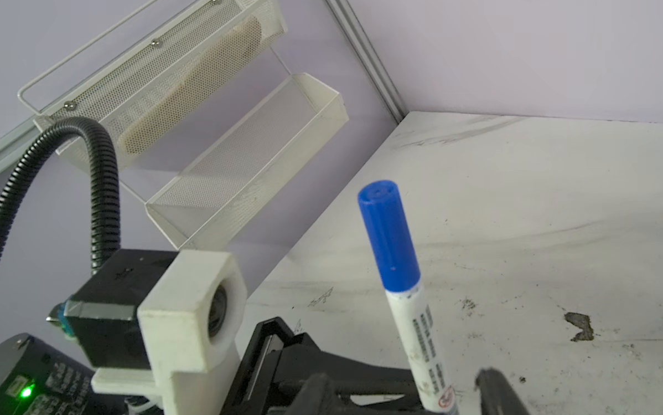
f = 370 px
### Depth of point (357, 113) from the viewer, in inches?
It's roughly 32.1 in from the lens.

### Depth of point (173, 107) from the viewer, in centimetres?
Its depth is about 53.6 cm.

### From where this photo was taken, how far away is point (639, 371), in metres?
It's roughly 0.276 m from the lens.

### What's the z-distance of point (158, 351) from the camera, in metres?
About 0.136 m from the camera.

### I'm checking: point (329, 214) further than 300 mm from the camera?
Yes.

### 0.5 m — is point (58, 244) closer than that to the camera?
No.

